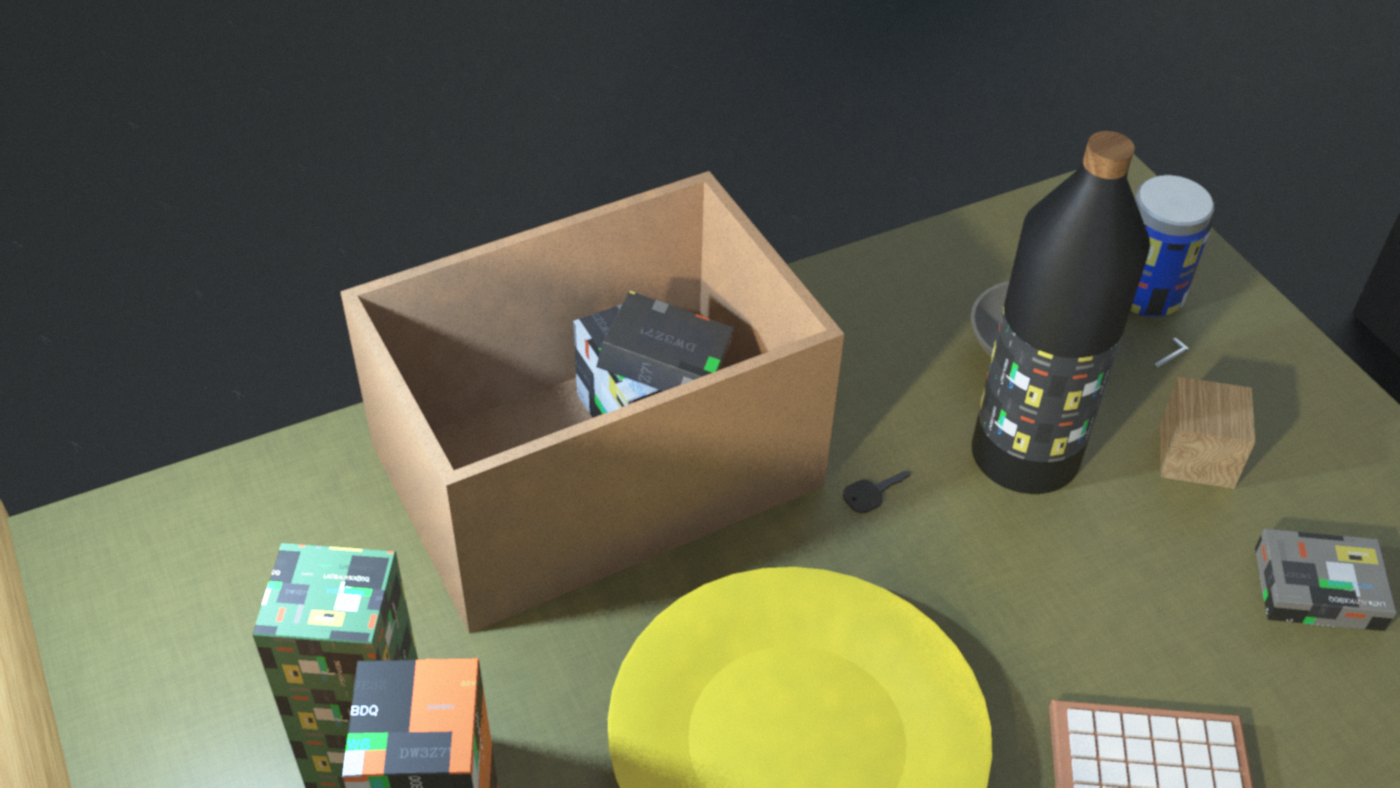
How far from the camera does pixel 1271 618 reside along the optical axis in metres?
1.129

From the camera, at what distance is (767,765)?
1.038 meters

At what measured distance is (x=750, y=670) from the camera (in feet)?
3.570

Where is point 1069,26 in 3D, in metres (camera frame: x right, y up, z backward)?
(0.680, 0.676, -2.827)

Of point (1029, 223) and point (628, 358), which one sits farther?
point (628, 358)

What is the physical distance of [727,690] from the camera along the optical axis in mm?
1077

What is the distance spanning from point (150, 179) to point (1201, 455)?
1.851m

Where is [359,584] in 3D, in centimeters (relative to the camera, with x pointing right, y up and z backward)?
(-19.7, -11.0, -89.0)

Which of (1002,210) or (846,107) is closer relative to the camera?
(1002,210)

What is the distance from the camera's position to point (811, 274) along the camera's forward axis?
1371 mm

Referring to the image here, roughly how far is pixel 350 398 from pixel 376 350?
1140 millimetres

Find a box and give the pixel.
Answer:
[662,344]

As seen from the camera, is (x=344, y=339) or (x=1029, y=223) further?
(x=344, y=339)

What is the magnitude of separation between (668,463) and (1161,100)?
1.884m

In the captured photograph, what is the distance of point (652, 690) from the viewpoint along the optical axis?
1063 mm

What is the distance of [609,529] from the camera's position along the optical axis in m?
1.105

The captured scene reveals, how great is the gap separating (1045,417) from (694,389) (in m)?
0.279

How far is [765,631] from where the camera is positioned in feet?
3.629

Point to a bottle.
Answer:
(1062, 323)
